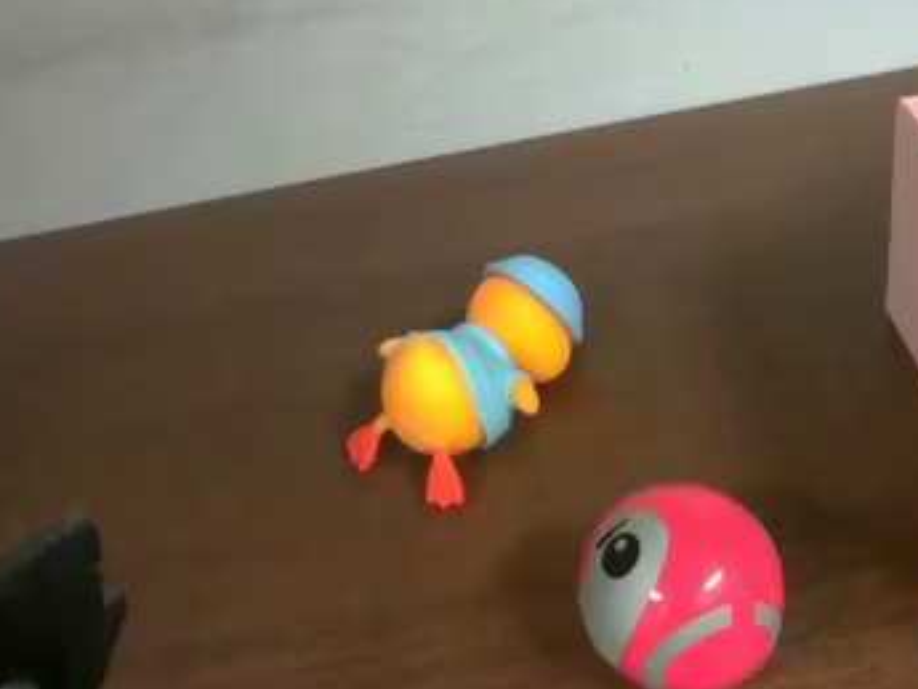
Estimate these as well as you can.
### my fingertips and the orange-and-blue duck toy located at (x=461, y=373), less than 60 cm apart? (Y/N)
Y.

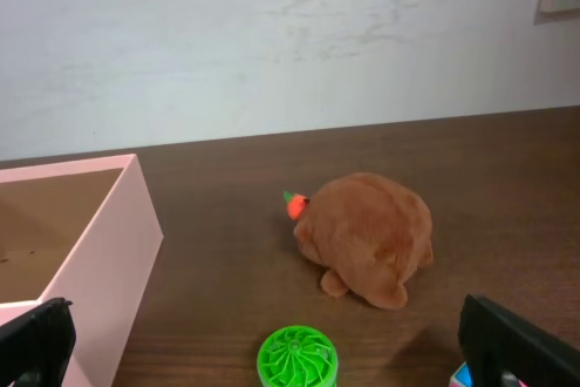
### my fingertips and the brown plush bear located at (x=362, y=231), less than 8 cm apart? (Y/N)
N.

